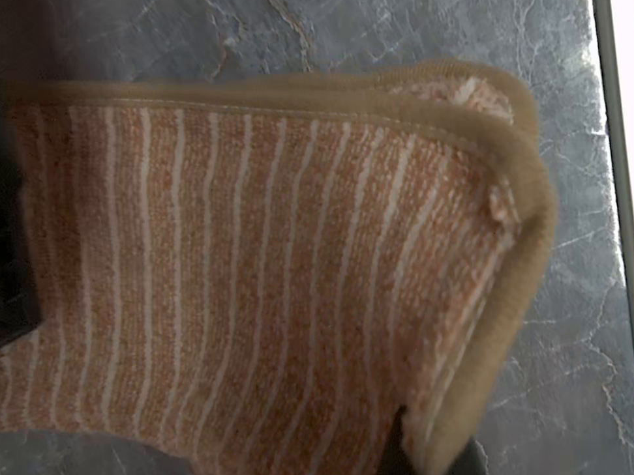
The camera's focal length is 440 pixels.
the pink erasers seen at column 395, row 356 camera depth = pink erasers not visible
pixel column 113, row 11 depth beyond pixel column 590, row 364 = 1.1 in
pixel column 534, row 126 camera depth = 5.3 in
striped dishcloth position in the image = column 250, row 262
